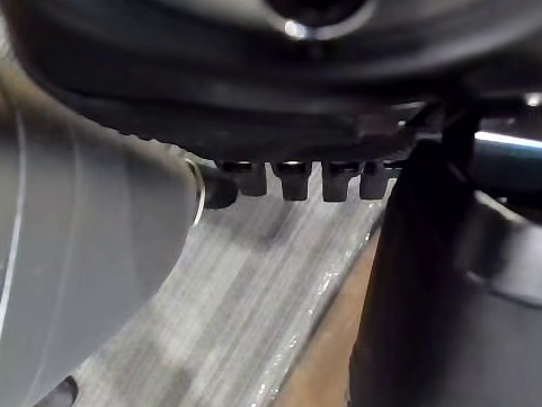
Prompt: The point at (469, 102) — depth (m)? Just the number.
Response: 0.048

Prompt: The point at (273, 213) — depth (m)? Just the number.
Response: 0.617

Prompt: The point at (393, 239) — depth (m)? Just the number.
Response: 0.057

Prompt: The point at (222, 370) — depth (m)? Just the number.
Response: 0.644

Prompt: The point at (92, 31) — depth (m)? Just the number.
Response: 0.047

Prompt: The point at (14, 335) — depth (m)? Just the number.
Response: 0.113

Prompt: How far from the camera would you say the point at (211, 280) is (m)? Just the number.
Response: 0.613

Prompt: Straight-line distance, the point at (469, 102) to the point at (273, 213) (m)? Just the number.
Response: 0.571

